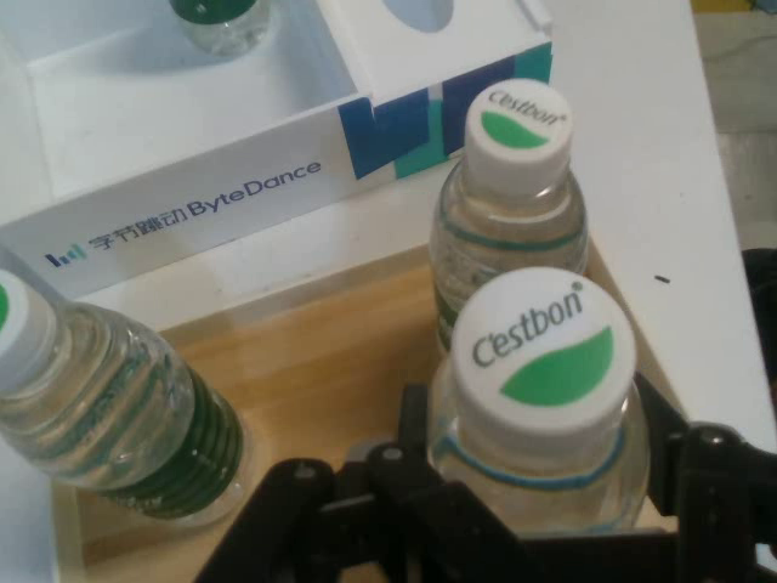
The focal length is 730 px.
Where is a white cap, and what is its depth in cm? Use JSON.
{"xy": [519, 120], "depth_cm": 21.8}
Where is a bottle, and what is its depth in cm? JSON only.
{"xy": [511, 209], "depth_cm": 23.5}
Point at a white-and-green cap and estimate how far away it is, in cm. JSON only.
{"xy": [28, 318], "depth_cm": 20.7}
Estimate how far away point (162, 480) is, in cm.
28.2
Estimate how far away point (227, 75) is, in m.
0.489
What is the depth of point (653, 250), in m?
0.407
